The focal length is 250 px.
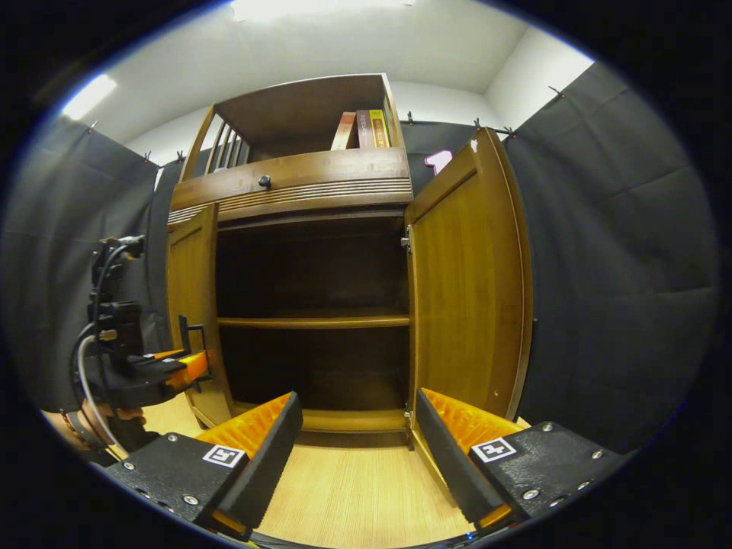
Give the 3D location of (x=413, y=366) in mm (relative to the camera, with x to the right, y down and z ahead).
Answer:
(91, 192, 415)

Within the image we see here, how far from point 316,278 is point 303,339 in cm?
25.5

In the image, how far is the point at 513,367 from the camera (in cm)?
15.2

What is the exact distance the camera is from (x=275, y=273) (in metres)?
0.823

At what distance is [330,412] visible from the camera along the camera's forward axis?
0.520 m

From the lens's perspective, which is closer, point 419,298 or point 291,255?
point 419,298

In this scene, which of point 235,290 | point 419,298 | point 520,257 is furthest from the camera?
point 235,290

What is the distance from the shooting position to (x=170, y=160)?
105.5 cm

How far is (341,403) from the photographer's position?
0.574 meters

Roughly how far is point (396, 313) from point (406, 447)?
0.383m

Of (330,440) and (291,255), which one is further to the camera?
(291,255)

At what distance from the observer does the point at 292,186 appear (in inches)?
17.85

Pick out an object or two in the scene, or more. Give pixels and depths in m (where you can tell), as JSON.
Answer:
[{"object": "wooden floor", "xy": [354, 496]}, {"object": "shoe cabinet", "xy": [309, 182], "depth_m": 0.453}, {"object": "inner shelf", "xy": [312, 322], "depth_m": 0.441}]

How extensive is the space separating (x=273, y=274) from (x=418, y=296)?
0.597 m

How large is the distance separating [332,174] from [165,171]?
4.745 feet

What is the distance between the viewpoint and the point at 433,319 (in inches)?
13.01

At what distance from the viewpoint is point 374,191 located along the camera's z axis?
0.446 meters

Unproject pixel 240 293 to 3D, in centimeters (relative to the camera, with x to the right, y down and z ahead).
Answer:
(-45.4, 7.9, 79.7)
